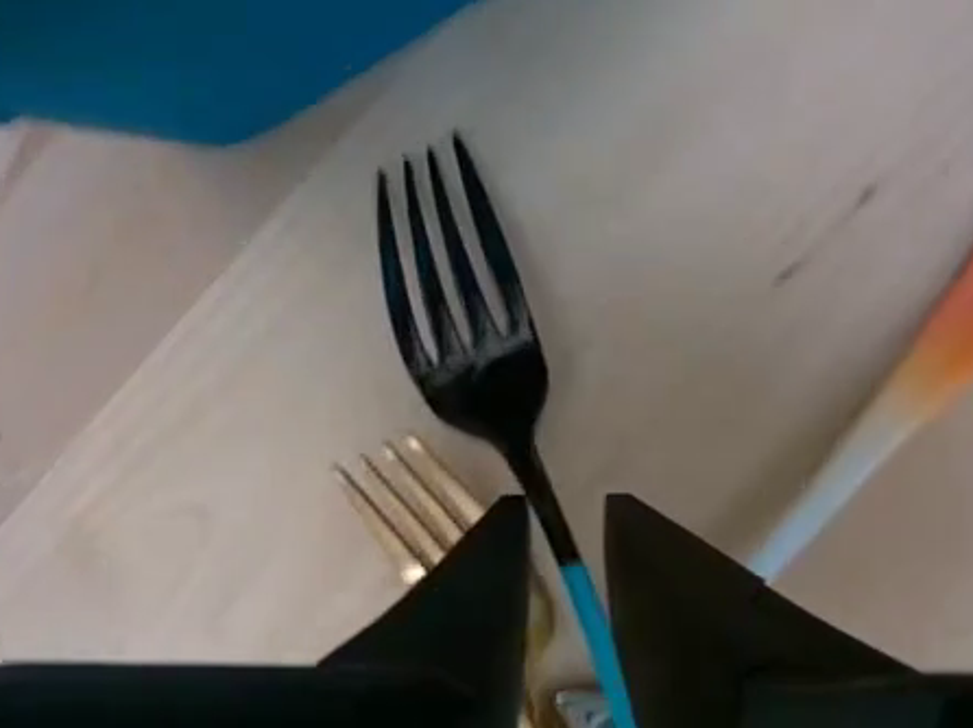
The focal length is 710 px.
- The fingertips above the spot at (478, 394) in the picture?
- No.
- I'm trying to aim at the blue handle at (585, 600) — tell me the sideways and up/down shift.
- Jog 0.6 centimeters right and 2.1 centimeters down.
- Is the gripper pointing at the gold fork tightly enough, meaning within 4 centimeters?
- Yes
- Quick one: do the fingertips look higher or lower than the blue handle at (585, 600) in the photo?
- In the photo, the fingertips appear higher than the blue handle at (585, 600).
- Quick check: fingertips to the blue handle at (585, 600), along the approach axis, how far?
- Still 1.0 centimeters.
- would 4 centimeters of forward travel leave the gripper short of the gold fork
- No
